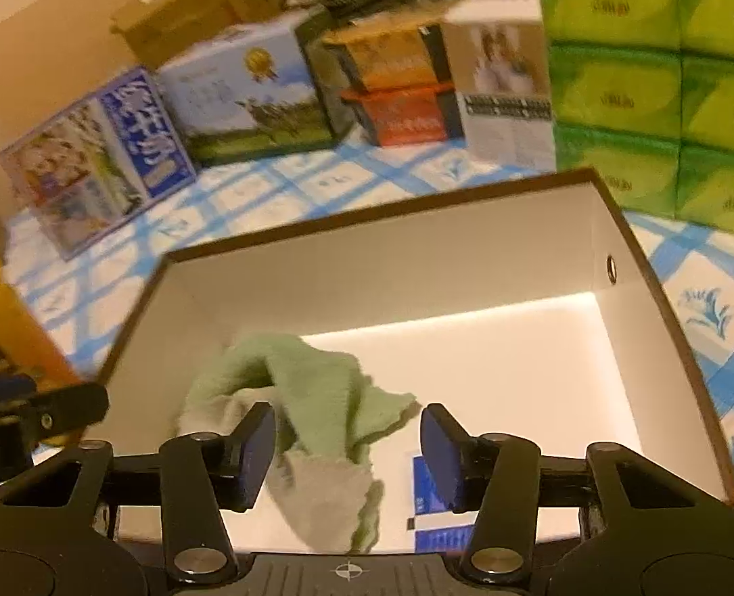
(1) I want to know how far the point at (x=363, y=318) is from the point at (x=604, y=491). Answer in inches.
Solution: approximately 13.9 in
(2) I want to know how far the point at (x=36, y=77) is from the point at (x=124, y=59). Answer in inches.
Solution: approximately 11.1 in
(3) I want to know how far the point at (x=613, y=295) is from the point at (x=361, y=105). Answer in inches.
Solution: approximately 18.6 in
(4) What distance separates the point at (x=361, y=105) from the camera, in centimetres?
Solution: approximately 67.0 cm
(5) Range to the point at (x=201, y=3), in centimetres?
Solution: approximately 114.3 cm
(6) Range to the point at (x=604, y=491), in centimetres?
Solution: approximately 7.2 cm
